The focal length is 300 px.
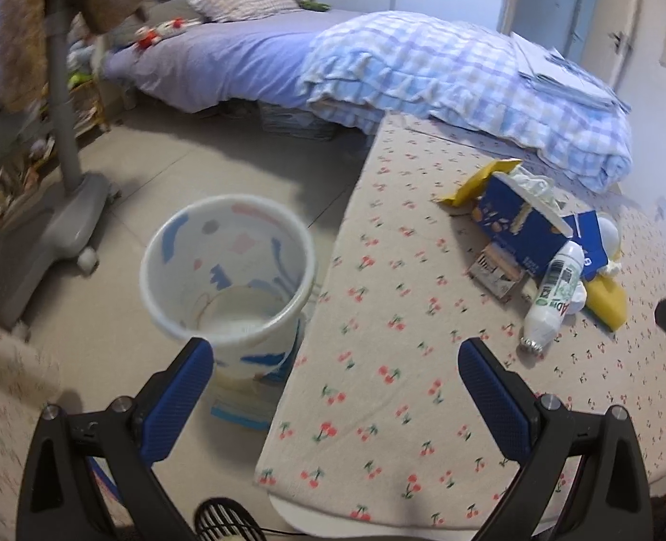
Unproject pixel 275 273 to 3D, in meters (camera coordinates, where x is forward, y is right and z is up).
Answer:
(0.421, -0.083, -0.004)

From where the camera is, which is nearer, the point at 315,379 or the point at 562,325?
the point at 315,379

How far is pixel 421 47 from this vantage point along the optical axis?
42.1cm

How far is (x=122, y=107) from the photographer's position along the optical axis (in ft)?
3.93

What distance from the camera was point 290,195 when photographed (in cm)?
80.0

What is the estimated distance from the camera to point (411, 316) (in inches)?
9.84

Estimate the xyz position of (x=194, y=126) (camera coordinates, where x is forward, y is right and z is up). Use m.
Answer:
(1.043, -0.591, 0.605)

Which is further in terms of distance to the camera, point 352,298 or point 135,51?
point 135,51

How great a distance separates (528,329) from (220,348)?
27.3 centimetres

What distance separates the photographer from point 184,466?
39.0 centimetres

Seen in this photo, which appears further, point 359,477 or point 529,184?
point 529,184

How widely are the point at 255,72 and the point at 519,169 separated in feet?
2.33

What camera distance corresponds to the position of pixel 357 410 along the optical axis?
200 millimetres

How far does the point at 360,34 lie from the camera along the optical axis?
443mm

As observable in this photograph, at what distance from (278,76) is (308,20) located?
0.79 m

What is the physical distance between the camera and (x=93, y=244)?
0.65 metres

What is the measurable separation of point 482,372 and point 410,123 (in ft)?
1.55

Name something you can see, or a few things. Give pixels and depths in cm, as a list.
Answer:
- bin [227,287]: 45.1 cm
